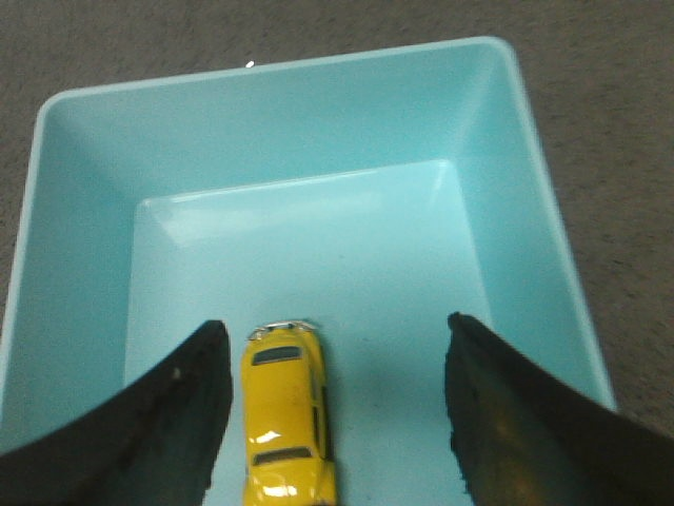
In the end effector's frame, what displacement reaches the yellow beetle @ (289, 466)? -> Left: 2.1cm, down: 11.4cm, forward: 9.1cm
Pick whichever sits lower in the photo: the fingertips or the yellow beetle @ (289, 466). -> The yellow beetle @ (289, 466)
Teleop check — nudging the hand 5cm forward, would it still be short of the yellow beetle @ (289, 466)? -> Yes
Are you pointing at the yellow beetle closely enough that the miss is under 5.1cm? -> No
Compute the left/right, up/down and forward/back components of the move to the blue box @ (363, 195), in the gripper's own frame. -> Right: 2.1cm, down: 2.5cm, forward: 23.0cm
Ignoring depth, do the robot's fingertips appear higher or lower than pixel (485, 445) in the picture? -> Higher
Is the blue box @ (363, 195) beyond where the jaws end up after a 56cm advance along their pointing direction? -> No
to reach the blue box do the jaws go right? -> Yes
